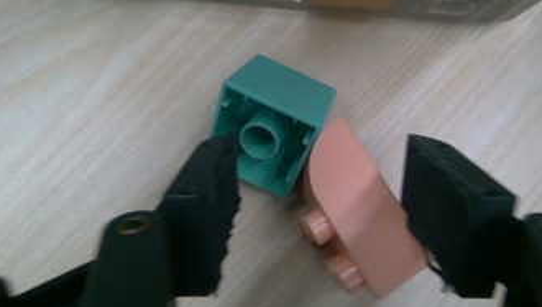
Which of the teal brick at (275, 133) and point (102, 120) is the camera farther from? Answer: point (102, 120)
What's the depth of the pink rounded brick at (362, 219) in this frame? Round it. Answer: around 9 cm
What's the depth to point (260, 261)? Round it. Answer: around 12 cm
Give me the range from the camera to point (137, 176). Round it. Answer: around 13 cm
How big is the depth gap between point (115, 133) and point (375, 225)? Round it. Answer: around 4 cm
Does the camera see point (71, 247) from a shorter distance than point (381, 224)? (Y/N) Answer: N
